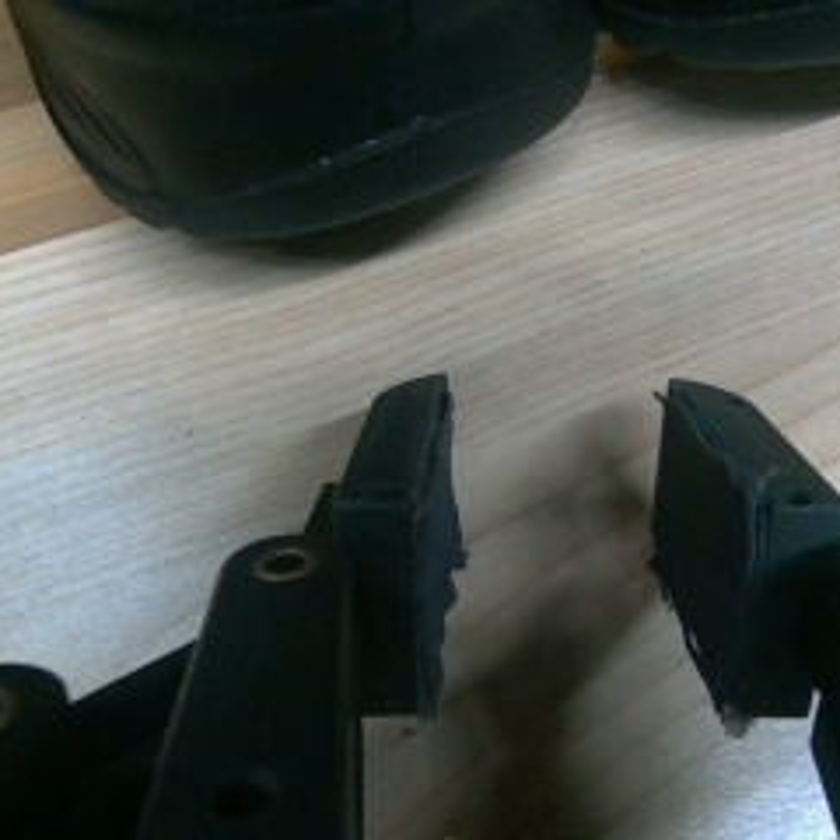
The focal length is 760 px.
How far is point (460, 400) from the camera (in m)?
0.118
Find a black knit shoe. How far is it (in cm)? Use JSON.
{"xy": [260, 117], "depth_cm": 8.8}
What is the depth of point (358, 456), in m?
0.077
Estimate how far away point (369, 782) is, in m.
0.096
